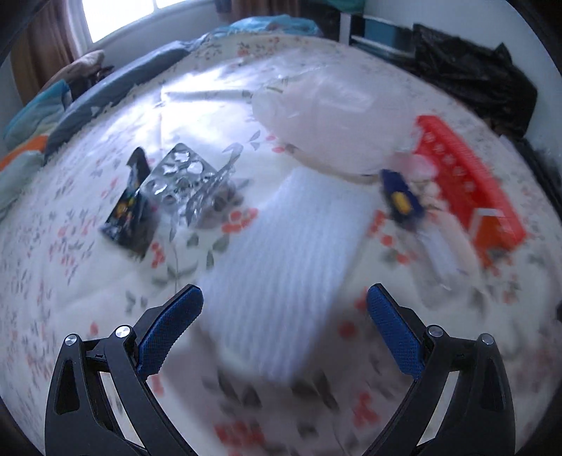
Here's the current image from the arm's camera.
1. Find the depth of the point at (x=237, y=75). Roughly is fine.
34 cm
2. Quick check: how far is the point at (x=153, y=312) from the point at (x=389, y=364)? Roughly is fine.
13 cm
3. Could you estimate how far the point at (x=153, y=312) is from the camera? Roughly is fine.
8 cm
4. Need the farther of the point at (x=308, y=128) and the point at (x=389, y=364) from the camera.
the point at (x=308, y=128)
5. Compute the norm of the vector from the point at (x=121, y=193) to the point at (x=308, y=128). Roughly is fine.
21 cm
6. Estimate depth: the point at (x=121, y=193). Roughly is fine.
19 cm
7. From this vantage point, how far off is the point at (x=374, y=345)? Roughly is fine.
10 cm
